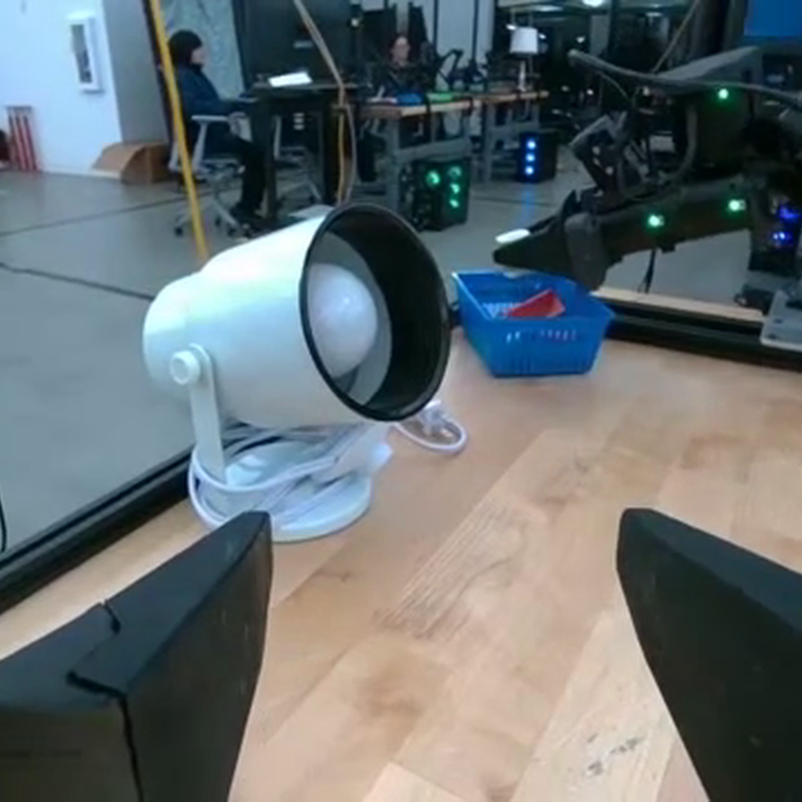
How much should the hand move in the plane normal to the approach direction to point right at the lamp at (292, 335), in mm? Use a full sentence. The in-plane displacement from the gripper axis to the lamp at (292, 335) amounts to 48 mm left and 24 mm down.
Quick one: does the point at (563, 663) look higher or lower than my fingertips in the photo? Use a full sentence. The point at (563, 663) is lower in the photo.
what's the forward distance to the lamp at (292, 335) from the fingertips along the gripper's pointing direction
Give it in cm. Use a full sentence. To be level with the lamp at (292, 335), the gripper must still advance 21.6 cm.
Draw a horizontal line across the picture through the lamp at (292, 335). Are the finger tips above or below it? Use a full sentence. The finger tips appear below the lamp at (292, 335) in the picture.
